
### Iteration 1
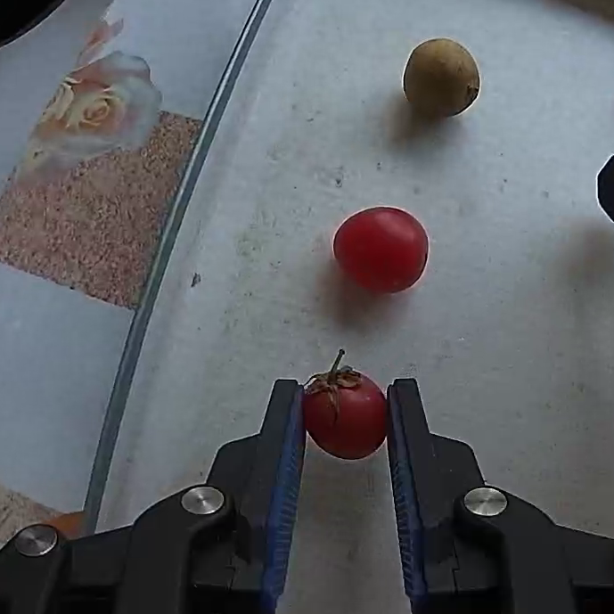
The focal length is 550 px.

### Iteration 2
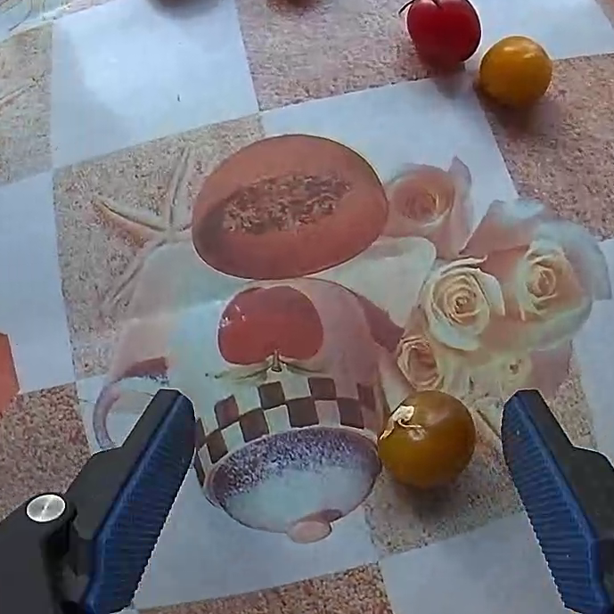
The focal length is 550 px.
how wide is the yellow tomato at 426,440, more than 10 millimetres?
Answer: yes
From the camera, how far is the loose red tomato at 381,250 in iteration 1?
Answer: 135 millimetres
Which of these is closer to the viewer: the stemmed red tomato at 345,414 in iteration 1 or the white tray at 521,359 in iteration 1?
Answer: the stemmed red tomato
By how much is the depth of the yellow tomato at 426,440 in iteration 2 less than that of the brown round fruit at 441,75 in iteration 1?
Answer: 37 millimetres
